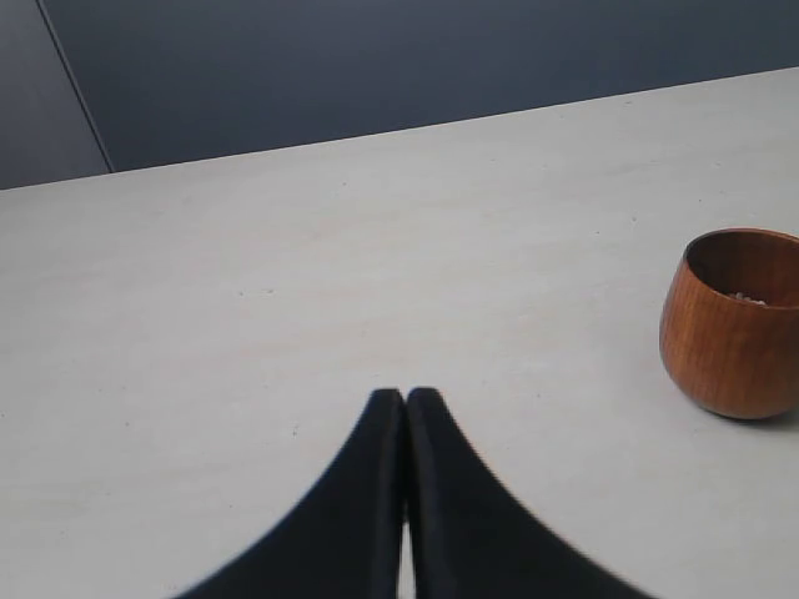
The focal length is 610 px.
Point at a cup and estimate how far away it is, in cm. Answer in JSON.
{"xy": [730, 311], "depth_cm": 27.2}
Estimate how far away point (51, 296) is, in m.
0.470
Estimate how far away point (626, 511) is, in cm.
27.8
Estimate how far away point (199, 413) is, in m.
0.354
